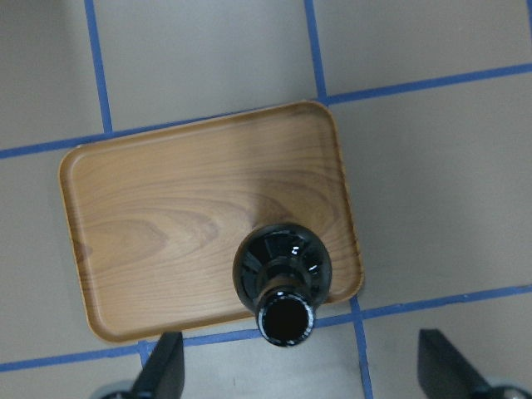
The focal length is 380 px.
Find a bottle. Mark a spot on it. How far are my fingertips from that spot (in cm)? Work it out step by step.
Where the fingertips would meet: pixel (297, 338), depth ≈ 16.0 cm
Bottle: pixel (281, 266), depth ≈ 26.9 cm
Ahead = object depth − fingertip depth = 26.9 − 16.0 = 10.9 cm
Right of the fingertips ≈ -0.4 cm
Down from the fingertips ≈ -1.1 cm
Total distance = √(ahead² + right² + down²) = √(10.9² + (-0.4)² + (-1.1)²) = 11.0 cm
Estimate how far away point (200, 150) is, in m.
0.434
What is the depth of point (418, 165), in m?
0.432
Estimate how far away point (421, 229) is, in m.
0.434
